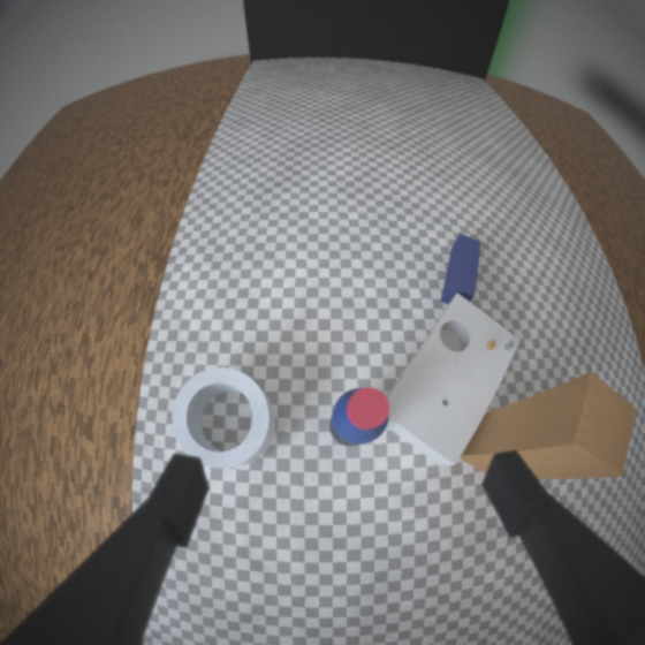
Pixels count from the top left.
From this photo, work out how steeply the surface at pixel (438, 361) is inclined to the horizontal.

0 degrees

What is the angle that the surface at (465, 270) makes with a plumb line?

90 degrees

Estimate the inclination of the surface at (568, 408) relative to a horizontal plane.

90 degrees

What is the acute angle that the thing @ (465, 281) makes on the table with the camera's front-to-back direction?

21 degrees

